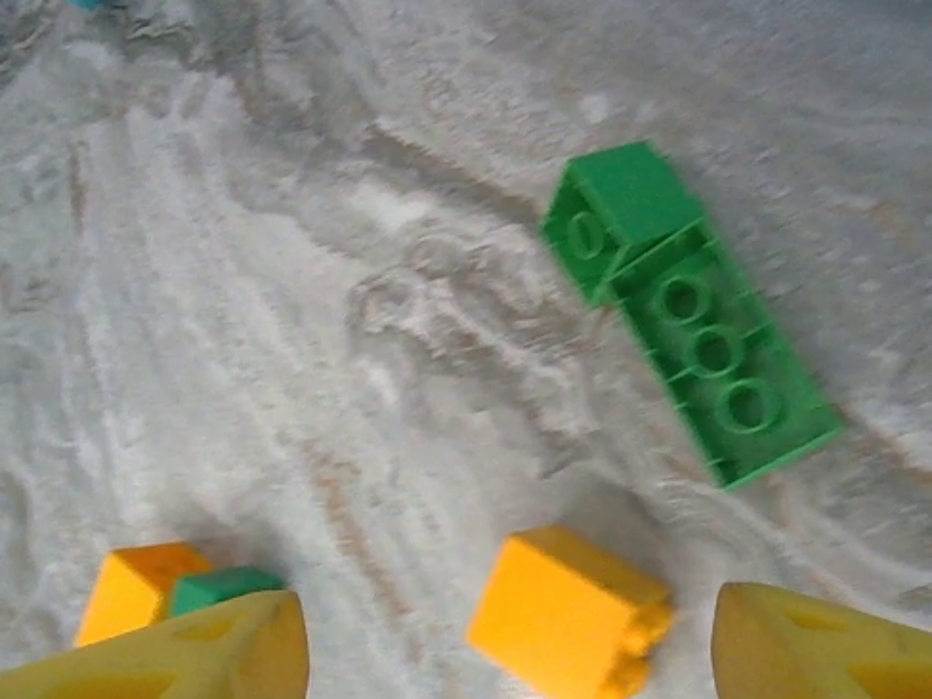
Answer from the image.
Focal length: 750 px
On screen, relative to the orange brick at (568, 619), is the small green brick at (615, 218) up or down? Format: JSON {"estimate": "up"}
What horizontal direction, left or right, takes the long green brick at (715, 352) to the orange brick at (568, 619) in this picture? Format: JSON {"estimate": "left"}
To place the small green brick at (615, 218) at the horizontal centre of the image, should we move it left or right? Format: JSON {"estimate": "left"}
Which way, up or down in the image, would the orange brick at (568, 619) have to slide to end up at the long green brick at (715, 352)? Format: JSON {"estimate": "up"}
